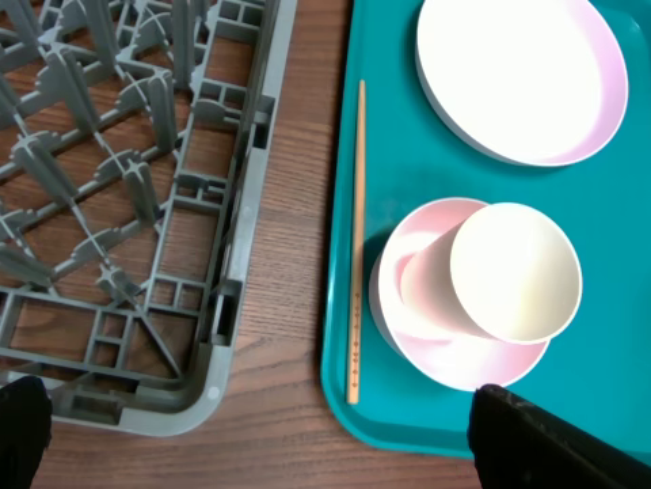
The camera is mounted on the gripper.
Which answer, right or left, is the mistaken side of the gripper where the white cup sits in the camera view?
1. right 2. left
2.
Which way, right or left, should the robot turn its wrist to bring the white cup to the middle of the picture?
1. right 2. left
1.
